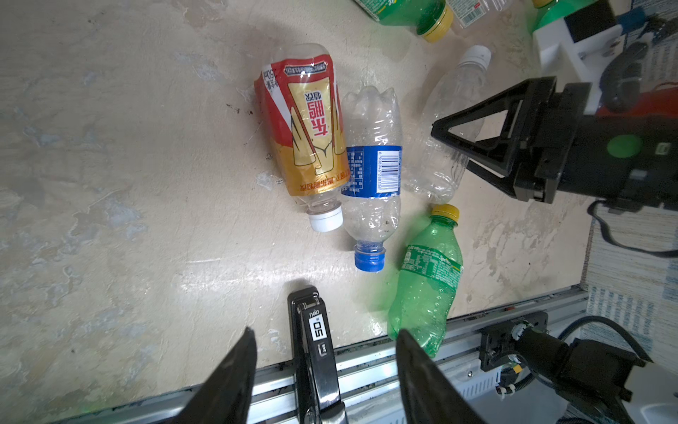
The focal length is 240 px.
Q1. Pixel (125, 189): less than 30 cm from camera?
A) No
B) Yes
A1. B) Yes

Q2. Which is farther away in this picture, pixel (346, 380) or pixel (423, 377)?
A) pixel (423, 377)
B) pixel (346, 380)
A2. B) pixel (346, 380)

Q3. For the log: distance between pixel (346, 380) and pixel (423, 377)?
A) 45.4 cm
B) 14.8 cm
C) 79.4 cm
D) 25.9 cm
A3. D) 25.9 cm

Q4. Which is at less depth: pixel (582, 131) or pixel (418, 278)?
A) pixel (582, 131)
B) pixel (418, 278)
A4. A) pixel (582, 131)

